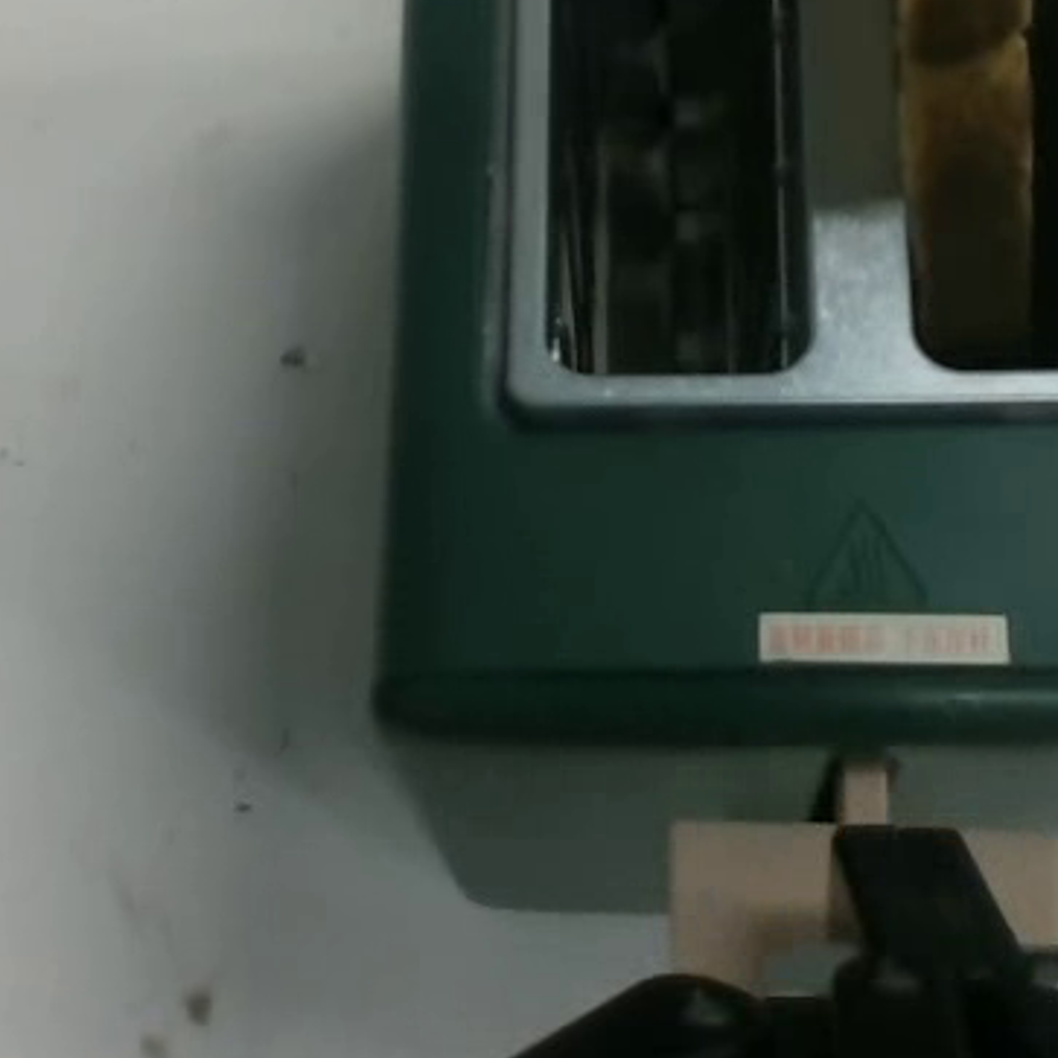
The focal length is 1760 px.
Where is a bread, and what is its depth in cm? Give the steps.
Location: (972, 112)
Endpoints: (902, 136), (1033, 136)
Apparent span = 1033 - 902 = 131 px
True span ≈ 1.7 cm
Distance = focal length · true span / apparent span = 1760 · 1.7 / 131 = 22.8 cm
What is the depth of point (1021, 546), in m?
0.22
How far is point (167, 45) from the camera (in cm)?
44.3
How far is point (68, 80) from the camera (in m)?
0.44
